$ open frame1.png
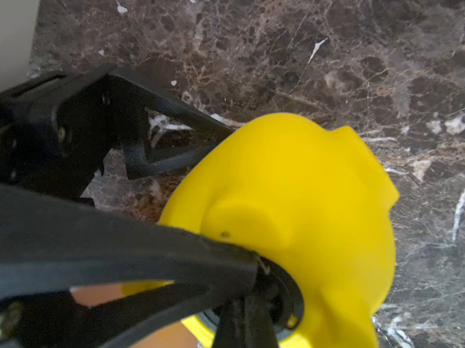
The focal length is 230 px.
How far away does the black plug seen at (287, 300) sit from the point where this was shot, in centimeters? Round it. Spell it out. nine centimetres
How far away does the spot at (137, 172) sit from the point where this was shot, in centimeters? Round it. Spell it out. sixteen centimetres
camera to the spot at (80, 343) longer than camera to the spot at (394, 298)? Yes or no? no
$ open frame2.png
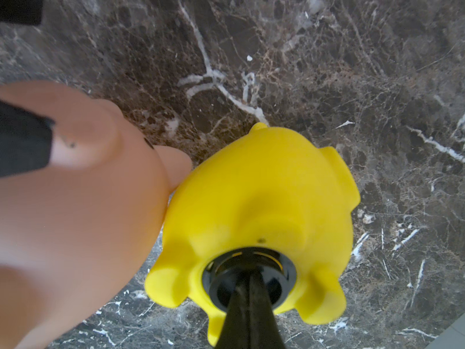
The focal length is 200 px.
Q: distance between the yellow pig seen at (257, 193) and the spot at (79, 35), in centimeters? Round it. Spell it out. fifteen centimetres
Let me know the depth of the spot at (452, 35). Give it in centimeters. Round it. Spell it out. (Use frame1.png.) fourteen centimetres
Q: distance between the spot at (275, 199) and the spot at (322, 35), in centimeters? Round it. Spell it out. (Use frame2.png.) fourteen centimetres
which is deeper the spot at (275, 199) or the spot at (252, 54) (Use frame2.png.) the spot at (252, 54)
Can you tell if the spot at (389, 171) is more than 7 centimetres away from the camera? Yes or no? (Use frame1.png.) yes
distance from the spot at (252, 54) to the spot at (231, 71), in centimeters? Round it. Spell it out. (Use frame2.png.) two centimetres
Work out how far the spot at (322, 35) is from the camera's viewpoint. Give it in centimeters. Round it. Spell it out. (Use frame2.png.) fifteen centimetres
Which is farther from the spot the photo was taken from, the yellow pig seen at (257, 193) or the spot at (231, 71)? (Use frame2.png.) the spot at (231, 71)
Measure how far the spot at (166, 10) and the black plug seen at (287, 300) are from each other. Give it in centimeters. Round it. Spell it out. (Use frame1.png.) eighteen centimetres
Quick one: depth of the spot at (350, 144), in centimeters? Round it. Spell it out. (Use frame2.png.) eighteen centimetres
